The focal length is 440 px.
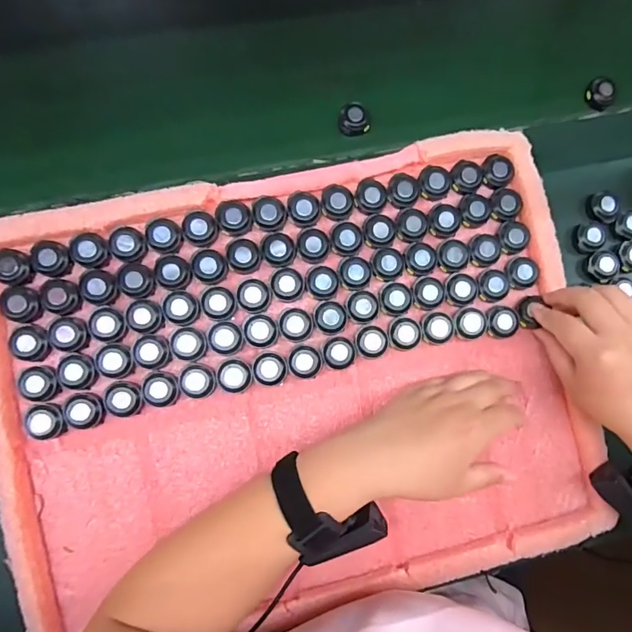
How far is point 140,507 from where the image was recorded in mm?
374

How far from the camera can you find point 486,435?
11.80 inches

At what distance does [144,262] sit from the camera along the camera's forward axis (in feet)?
1.30

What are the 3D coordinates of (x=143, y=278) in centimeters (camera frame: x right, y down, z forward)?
(-14.3, -2.9, 39.0)

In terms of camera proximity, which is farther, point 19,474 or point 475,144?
point 475,144

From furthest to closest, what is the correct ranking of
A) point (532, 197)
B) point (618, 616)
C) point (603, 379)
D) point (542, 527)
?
point (618, 616)
point (532, 197)
point (542, 527)
point (603, 379)

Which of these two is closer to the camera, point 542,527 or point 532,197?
point 542,527

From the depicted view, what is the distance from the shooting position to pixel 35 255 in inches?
15.31

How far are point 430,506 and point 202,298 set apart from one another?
26.9cm

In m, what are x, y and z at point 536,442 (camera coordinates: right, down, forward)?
(0.203, 0.117, 0.380)

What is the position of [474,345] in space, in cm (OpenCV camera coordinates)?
(14.7, 2.8, 39.4)

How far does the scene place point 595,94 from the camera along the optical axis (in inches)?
17.83

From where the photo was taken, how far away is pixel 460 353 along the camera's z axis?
39.3 centimetres

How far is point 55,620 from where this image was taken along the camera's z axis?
1.176ft

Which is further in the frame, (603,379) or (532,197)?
(532,197)

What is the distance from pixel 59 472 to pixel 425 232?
1.231ft

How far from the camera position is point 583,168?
1.473 feet

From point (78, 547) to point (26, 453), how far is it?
0.289ft

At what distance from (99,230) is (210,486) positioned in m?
0.23

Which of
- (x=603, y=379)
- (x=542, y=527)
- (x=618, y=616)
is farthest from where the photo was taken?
(x=618, y=616)

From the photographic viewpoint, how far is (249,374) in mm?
381

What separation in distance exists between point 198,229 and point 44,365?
171mm

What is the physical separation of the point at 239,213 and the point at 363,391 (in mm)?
189
